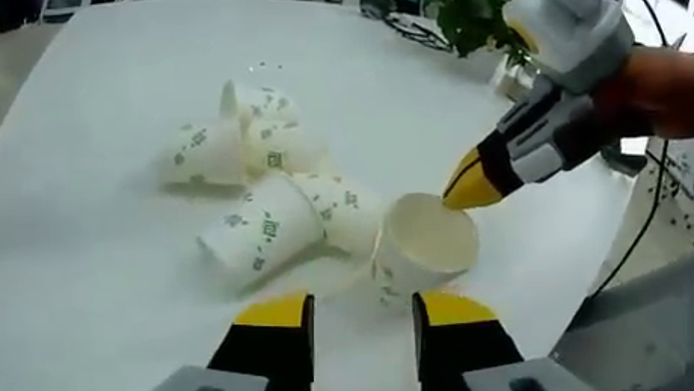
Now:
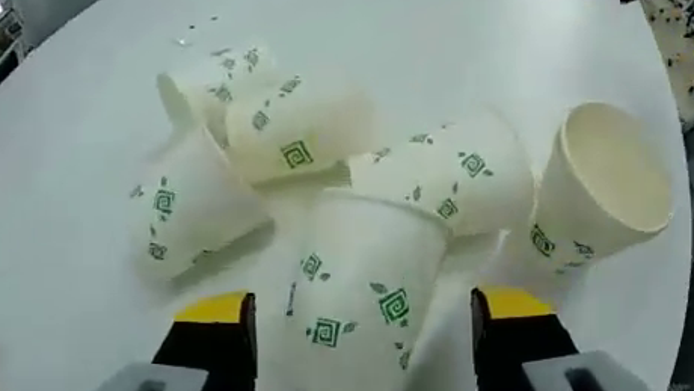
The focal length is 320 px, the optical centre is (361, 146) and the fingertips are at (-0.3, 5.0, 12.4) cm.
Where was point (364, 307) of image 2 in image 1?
[257, 220]
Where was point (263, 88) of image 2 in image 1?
[278, 119]
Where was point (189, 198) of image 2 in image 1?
[210, 144]
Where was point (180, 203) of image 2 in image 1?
[205, 143]
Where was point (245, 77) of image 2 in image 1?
[273, 111]
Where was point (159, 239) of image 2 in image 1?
[184, 153]
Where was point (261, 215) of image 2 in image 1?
[240, 180]
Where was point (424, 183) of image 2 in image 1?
[321, 195]
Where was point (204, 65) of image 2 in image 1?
[255, 92]
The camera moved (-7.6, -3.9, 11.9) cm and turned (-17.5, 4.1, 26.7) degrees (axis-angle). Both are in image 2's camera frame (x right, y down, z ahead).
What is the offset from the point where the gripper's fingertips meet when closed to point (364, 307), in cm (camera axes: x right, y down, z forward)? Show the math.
In image 1: (257, 220)
Lens distortion: significant, but it mostly cancels in the depth
Corrected for the turn = (257, 220) rotated by (17.5, -4.1, -26.7) degrees = (259, 168)
Shift in y = 168 - 307 = -139 px
Pixels from centre = 168 - 146 = 22 px
Depth = (focal length * move down - pixels from centre * move ahead) / shift = (320 * (-3.9) - 22 * 11.9) / (-139) = (-1248 - 261.8) / (-139) = -1509.8 / (-139) = 10.9 cm
Right of the camera ≈ 0.1 cm
Down from the camera ≈ 6.0 cm
From the fingertips = (right, down, depth) - fingertips = (0.1, 6.0, 10.9) - (-0.3, 5.0, 12.4) = (0.4, 1.0, -1.5) cm
Would closing now pinch that exact spot? yes
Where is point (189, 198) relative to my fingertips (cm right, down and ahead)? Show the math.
In image 1: (210, 144)
Lens distortion: significant, but it mostly cancels in the depth
Corrected for the turn = (210, 144) rotated by (17.5, -4.1, -26.7) degrees = (172, 124)
Shift in y = 124 - 198 = -74 px
Pixels from centre = 124 - 146 = -22 px
Depth = (focal length * move down - pixels from centre * move ahead) / shift = (320 * (-3.9) - (-22) * 11.9) / (-74) = (-1248 - (-261.8)) / (-74) = -986.2 / (-74) = 13.3 cm
Right of the camera ≈ -8.0 cm
Down from the camera ≈ 2.5 cm
From the fingertips = (right, down, depth) - fingertips = (-8.0, 2.5, 13.3) - (-0.3, 5.0, 12.4) = (-7.7, -2.5, 0.9) cm
Would closing now pinch that exact spot? no
